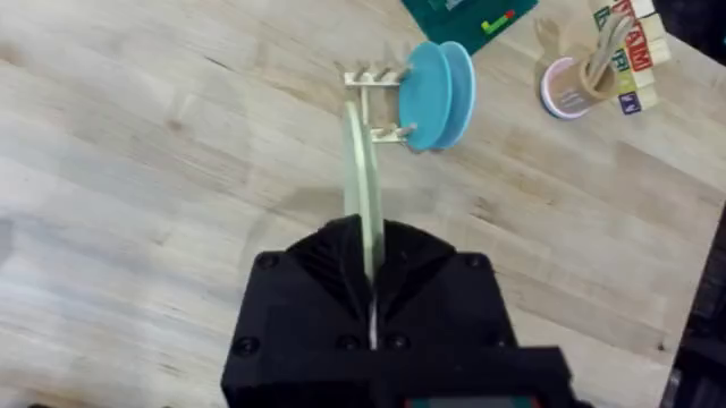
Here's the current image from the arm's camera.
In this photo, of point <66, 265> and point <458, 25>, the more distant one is point <458, 25>.
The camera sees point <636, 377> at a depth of 59.1 cm.
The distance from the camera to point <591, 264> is 57.5 cm.
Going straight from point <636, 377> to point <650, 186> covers 27.5 cm.
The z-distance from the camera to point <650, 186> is 59.6 cm.
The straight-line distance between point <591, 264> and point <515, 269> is 11.7 cm.
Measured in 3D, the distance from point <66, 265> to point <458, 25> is 52.9 cm.
